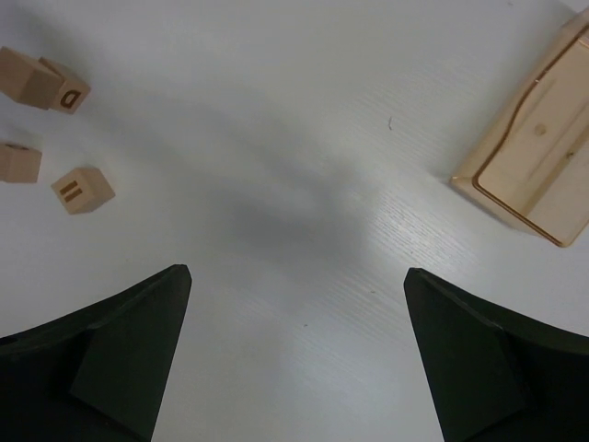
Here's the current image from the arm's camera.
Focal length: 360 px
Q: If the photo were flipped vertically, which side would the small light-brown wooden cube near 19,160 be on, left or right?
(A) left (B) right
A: A
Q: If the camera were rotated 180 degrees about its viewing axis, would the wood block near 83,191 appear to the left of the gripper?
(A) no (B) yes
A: A
